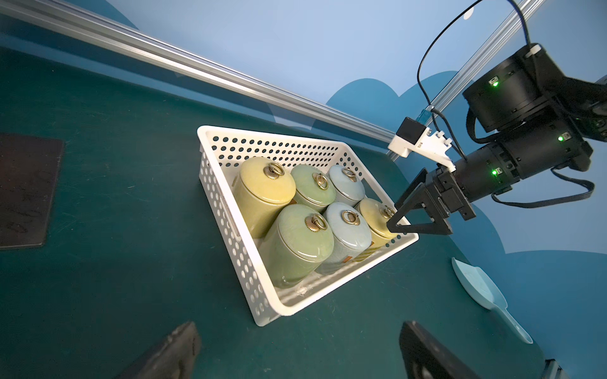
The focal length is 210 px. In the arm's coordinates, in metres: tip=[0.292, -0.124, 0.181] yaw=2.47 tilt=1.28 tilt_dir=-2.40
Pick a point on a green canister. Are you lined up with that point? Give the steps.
Green canister: pixel (296, 246)
Going straight down, the gripper lands at: (218, 378)
Offset right in the image ≈ 0.040 m
Offset up in the image ≈ 0.101 m
Image right, in the arm's axes = (cos(yaw), sin(yaw)) = (cos(2.47), sin(2.47)) = (-0.783, 0.622)
Image up, in the arm's axes = (-sin(yaw), cos(yaw)) = (-0.622, -0.783)
Move = offset right × image right + offset up × image up = 0.040 × (-0.783, 0.622) + 0.101 × (-0.622, -0.783) = (-0.094, -0.054) m
Target = tip + move = (0.292, -0.124) + (-0.094, -0.054) = (0.198, -0.178) m
Distance to move = √((-0.094)² + (-0.054)²) = 0.108 m
Lined up (within 0.02 m)? 0.108 ≥ 0.02, so no
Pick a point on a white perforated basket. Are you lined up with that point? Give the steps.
White perforated basket: pixel (228, 146)
Going straight down, the gripper lands at: (218, 378)
Offset right in the image ≈ -0.061 m (measured parallel to the ground, though from here the point appears right of the landing spot)
Offset up in the image ≈ 0.254 m
Image right, in the arm's axes = (cos(yaw), sin(yaw)) = (cos(2.47), sin(2.47)) = (-0.783, 0.622)
Image up, in the arm's axes = (-sin(yaw), cos(yaw)) = (-0.622, -0.783)
Move = offset right × image right + offset up × image up = -0.061 × (-0.783, 0.622) + 0.254 × (-0.622, -0.783) = (-0.110, -0.237) m
Target = tip + move = (0.292, -0.124) + (-0.110, -0.237) = (0.182, -0.361) m
Distance to move = √((-0.110)² + (-0.237)²) = 0.261 m
Lined up (within 0.02 m)? 0.261 ≥ 0.02, so no
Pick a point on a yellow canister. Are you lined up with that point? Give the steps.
Yellow canister: pixel (264, 184)
Going straight down, the gripper lands at: (218, 378)
Offset right in the image ≈ -0.007 m (measured parallel to the ground, though from here the point appears right of the landing spot)
Offset up in the image ≈ 0.166 m
Image right, in the arm's axes = (cos(yaw), sin(yaw)) = (cos(2.47), sin(2.47)) = (-0.783, 0.622)
Image up, in the arm's axes = (-sin(yaw), cos(yaw)) = (-0.622, -0.783)
Move = offset right × image right + offset up × image up = -0.007 × (-0.783, 0.622) + 0.166 × (-0.622, -0.783) = (-0.098, -0.134) m
Target = tip + move = (0.292, -0.124) + (-0.098, -0.134) = (0.194, -0.258) m
Distance to move = √((-0.098)² + (-0.134)²) = 0.166 m
Lined up (within 0.02 m)? 0.166 ≥ 0.02, so no
